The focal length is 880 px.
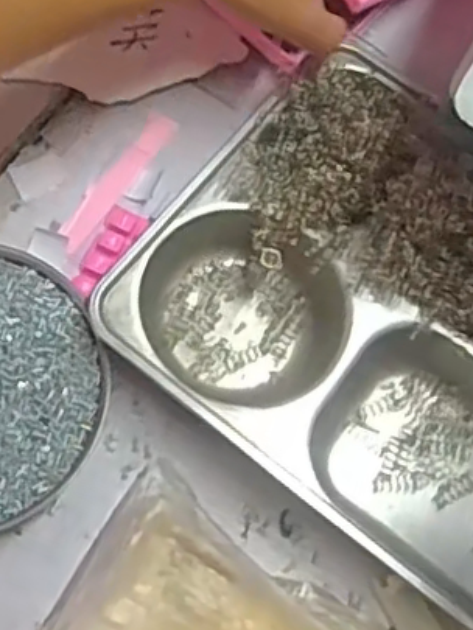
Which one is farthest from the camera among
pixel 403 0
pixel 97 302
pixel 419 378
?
pixel 403 0

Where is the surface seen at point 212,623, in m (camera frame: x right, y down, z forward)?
(-0.011, 0.128, 0.383)

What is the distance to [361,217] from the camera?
435 millimetres

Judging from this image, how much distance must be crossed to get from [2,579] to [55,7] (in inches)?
9.85

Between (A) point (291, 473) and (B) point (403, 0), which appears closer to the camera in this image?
(A) point (291, 473)

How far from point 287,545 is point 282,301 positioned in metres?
0.117

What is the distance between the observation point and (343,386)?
0.428 m

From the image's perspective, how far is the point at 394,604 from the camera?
419 millimetres

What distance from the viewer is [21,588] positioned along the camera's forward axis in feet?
1.312

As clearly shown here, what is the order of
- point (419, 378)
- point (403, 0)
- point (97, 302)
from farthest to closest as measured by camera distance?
point (403, 0) → point (419, 378) → point (97, 302)

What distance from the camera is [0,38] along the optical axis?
1.039 ft

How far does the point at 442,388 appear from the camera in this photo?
0.448 metres

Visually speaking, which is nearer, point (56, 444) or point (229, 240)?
point (56, 444)

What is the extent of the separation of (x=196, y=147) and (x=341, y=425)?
17.0 centimetres

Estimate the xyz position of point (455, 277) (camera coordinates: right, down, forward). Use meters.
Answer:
(0.106, -0.019, 0.432)

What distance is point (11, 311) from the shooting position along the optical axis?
16.75 inches

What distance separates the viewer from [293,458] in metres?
0.413

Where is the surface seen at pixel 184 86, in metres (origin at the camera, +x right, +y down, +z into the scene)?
(-0.030, -0.130, 0.487)

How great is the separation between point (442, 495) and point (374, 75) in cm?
21.8

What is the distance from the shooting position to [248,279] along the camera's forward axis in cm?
45.4

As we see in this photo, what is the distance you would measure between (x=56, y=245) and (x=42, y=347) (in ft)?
0.198

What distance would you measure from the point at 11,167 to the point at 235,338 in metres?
0.153

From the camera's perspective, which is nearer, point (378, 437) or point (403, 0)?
point (378, 437)
